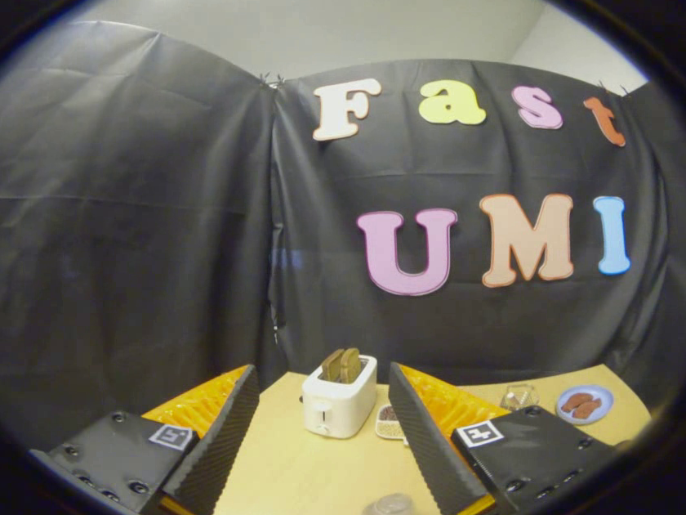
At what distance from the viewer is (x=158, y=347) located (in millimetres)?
534

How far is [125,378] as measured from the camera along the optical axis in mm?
418

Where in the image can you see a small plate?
(585, 405)

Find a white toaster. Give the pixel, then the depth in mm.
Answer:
(339, 405), 445 mm

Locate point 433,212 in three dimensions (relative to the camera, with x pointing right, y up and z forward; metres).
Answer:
(0.289, 0.164, 0.816)

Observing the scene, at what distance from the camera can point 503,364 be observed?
2.421ft

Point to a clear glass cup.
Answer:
(519, 396)

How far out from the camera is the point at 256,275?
0.88 metres

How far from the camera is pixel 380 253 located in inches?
33.94

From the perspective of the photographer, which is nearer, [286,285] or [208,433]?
[208,433]

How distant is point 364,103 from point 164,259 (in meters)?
0.93

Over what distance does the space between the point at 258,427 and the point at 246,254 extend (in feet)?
2.02

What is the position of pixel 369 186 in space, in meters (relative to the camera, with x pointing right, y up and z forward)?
(0.091, 0.273, 0.874)

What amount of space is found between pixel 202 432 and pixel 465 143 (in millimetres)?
1000

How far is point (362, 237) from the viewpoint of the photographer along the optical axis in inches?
34.70

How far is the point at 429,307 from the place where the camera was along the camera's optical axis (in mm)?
820

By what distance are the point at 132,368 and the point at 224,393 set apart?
24.46 inches

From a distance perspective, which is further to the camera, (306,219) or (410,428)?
(306,219)

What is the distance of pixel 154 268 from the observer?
564 millimetres

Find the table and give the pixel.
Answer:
[292,483]

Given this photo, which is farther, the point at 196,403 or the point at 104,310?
the point at 104,310
